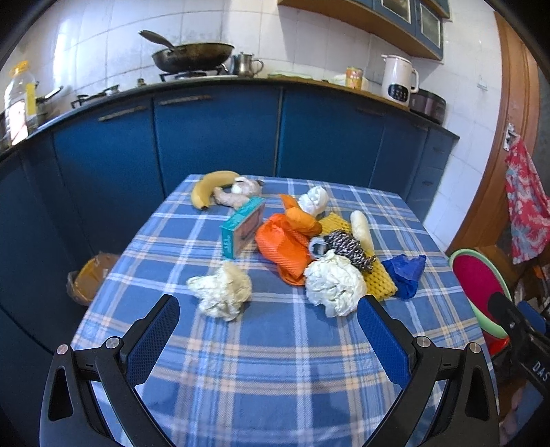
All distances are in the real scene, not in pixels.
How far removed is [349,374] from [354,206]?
32.6 centimetres

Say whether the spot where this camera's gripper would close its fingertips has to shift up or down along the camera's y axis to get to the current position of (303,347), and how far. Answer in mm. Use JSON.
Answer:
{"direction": "down", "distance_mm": 77}

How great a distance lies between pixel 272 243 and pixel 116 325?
21.3 cm

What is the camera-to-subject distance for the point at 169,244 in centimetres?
29.0

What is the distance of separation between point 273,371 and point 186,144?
0.61 meters

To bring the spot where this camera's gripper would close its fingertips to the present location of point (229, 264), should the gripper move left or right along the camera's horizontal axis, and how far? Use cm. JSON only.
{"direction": "left", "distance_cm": 4.2}

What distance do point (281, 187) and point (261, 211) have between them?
0.16m

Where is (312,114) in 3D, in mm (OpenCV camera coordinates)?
(140, -398, 612)

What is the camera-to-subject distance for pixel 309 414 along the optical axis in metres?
0.13

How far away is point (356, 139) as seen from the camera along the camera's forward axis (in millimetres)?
719

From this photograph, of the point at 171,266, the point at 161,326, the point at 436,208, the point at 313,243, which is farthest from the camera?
the point at 436,208

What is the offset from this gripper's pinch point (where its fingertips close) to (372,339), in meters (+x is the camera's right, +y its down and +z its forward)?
(0.050, 0.016, -0.045)

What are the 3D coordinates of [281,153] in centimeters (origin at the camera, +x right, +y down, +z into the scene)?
(3.8, -27.1, 67.3)

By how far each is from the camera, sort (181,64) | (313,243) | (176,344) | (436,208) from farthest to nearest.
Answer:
(436,208) → (181,64) → (313,243) → (176,344)

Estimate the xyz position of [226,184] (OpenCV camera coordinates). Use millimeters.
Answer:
(-91, -105, 427)

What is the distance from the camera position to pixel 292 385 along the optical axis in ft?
0.51

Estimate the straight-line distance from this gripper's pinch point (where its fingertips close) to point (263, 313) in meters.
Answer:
0.10

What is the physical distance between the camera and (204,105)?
49.9cm

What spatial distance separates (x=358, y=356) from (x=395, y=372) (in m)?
0.14

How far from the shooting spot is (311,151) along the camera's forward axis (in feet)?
2.29

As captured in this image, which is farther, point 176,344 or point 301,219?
point 301,219

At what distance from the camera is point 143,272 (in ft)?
0.80

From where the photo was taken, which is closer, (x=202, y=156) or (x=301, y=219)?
(x=301, y=219)

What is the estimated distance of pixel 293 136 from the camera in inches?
25.36

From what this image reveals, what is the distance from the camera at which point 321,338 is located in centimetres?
19.5

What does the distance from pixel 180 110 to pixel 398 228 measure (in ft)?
2.03
